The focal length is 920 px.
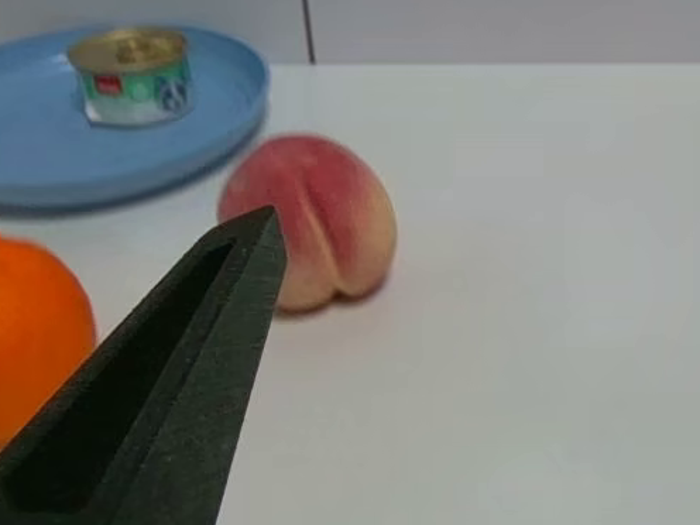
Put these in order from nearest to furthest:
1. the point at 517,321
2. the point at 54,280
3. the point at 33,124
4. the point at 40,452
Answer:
the point at 40,452 < the point at 54,280 < the point at 517,321 < the point at 33,124

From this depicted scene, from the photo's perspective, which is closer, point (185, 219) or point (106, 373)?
point (106, 373)

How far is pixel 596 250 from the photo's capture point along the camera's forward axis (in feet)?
1.437

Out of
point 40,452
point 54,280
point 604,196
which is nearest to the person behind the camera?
point 40,452

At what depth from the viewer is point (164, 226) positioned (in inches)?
19.20

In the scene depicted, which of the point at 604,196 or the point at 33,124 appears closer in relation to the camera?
the point at 604,196

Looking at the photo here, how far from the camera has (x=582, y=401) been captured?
35.9 centimetres

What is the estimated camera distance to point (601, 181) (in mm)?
487

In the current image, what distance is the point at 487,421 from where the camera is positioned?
1.170 ft

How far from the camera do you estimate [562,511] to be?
317 mm

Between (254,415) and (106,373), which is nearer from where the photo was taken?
(106,373)

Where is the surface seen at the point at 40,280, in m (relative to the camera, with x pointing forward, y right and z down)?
(0.359, -0.107, 0.006)

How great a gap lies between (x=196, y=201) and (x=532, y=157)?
0.182 m

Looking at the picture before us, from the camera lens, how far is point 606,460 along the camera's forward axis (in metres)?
0.333

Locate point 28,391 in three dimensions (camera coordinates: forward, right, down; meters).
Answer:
(0.348, -0.108, 0.045)

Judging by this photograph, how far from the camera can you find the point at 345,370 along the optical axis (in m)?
0.389

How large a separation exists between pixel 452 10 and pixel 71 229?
0.271 m

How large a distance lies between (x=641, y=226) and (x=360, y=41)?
25.4 cm

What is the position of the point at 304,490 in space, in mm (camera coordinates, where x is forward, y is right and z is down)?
(340, -15, 82)

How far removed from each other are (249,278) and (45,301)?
0.262m

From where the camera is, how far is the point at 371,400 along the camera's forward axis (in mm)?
373

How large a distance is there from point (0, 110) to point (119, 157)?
0.094 metres

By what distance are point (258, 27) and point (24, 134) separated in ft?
0.519
